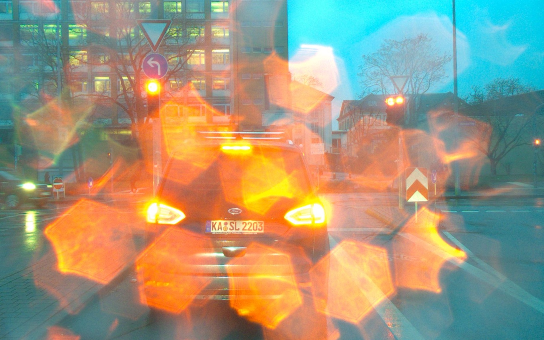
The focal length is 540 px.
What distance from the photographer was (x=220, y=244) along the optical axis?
183 inches

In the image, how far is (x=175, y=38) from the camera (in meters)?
12.5

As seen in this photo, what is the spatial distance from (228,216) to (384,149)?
8.47 m

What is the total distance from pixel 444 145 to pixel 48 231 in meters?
22.6

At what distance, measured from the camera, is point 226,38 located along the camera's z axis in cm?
1276

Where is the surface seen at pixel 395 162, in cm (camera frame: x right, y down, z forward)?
(289, -17, 1255)

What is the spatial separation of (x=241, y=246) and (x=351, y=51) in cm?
1190

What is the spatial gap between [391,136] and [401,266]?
2.88 meters

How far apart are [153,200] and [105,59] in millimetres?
8465

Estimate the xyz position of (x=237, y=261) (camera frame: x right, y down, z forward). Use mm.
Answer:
(-301, 757, 4674)

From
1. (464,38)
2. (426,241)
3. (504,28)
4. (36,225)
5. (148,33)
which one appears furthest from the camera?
(36,225)

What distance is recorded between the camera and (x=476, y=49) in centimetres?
1193

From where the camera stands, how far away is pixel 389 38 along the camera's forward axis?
15330 millimetres

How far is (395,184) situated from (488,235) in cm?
228

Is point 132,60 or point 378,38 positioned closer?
point 132,60

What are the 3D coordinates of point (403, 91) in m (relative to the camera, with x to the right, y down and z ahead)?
(3.80, -2.16, 15.45)

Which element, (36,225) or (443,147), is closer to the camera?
(443,147)

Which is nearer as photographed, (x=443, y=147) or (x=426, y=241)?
(x=426, y=241)

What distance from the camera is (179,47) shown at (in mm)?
12518

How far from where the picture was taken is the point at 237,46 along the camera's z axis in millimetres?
12776

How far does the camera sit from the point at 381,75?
1549 cm

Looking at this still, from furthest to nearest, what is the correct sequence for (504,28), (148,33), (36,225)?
(36,225)
(148,33)
(504,28)

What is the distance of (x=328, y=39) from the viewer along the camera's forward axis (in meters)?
15.5
